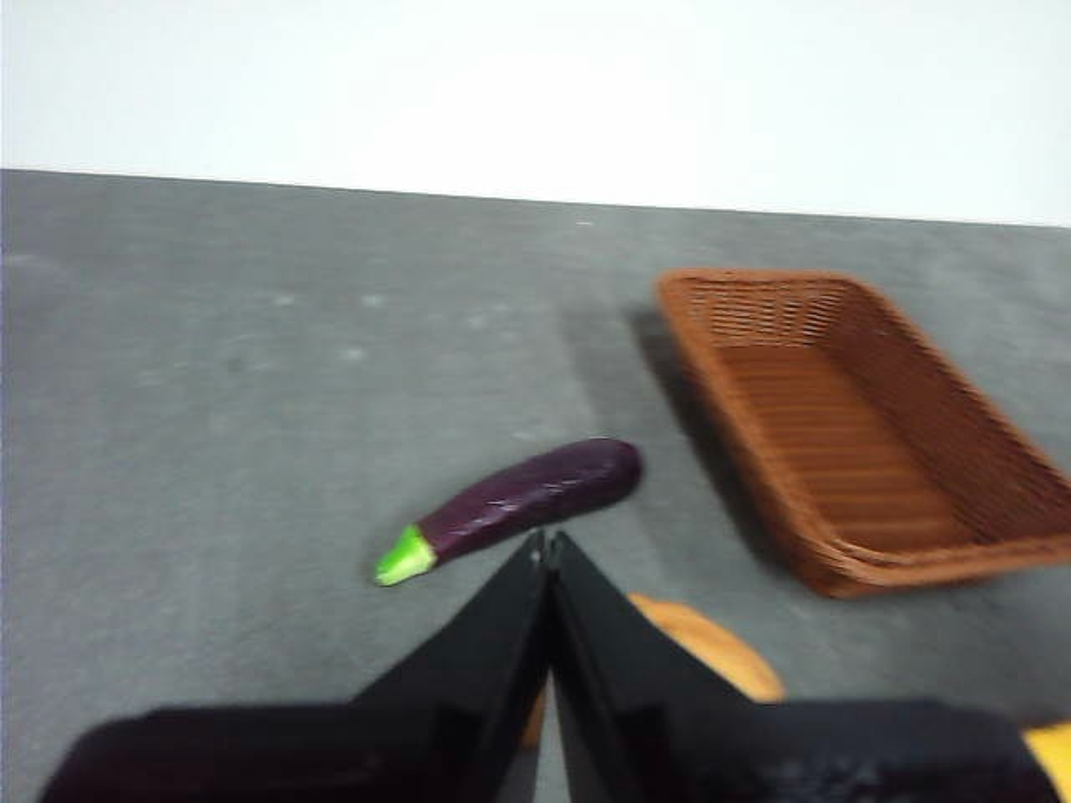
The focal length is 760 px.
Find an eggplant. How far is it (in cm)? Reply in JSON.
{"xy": [571, 480], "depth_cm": 42.8}
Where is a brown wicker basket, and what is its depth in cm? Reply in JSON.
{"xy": [891, 477], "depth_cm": 52.3}
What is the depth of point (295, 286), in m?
0.588
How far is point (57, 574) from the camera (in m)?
0.366
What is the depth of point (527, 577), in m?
0.110
